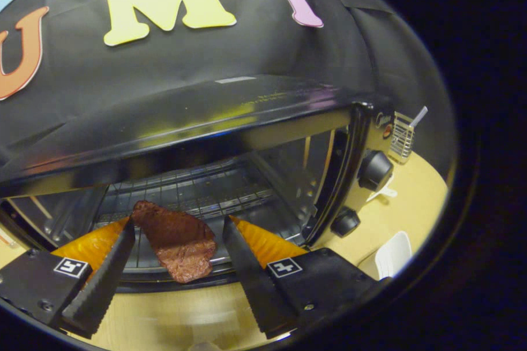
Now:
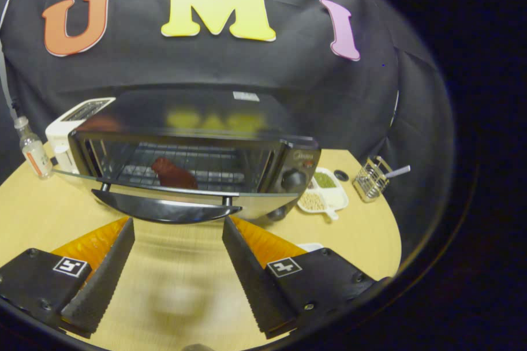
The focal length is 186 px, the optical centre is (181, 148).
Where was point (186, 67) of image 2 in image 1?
[144, 76]
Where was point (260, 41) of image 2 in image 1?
[220, 27]
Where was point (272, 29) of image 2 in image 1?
[229, 12]
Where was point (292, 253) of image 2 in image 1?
on the gripper
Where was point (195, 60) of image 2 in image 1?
[153, 65]
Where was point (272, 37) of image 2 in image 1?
[231, 20]
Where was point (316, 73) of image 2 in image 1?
[290, 49]
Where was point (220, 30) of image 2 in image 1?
[173, 25]
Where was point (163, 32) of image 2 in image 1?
[107, 42]
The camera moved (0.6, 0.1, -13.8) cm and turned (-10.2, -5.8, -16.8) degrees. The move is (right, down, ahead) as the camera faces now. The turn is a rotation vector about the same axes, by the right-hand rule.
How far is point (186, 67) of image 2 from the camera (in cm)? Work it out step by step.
Match in image 1: (144, 76)
Lens distortion: too large to triangulate
Depth ≈ 50.3 cm
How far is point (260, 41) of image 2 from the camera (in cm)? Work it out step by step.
Match in image 1: (220, 27)
Lens distortion: too large to triangulate
Depth ≈ 43.4 cm
